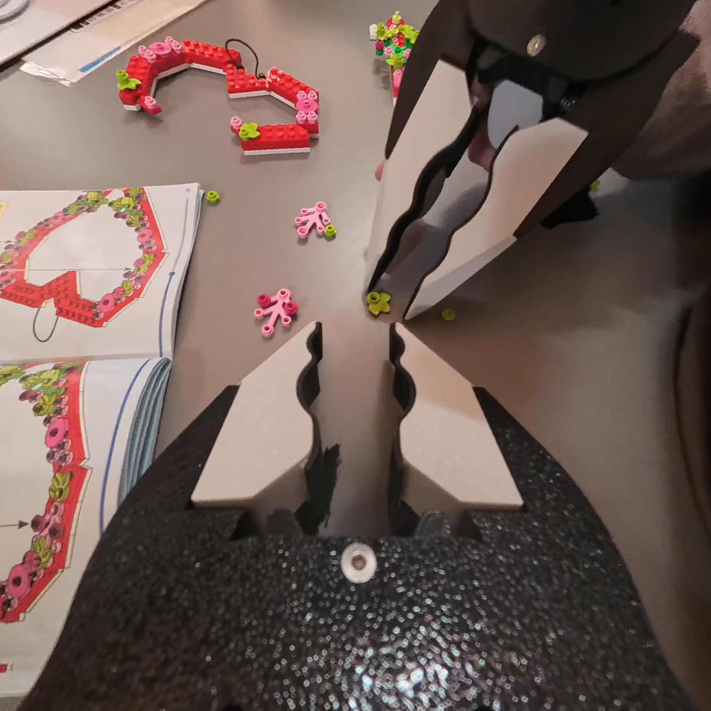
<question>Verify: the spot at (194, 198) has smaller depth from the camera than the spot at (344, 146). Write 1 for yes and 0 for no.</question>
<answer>1</answer>
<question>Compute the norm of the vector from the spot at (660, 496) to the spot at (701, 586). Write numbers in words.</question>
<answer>four centimetres</answer>
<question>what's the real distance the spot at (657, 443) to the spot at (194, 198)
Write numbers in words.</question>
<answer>thirty centimetres</answer>
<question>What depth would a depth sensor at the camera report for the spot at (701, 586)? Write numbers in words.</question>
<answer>thirteen centimetres</answer>
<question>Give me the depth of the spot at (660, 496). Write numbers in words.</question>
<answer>fourteen centimetres</answer>
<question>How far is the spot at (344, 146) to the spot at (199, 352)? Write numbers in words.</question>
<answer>nineteen centimetres</answer>
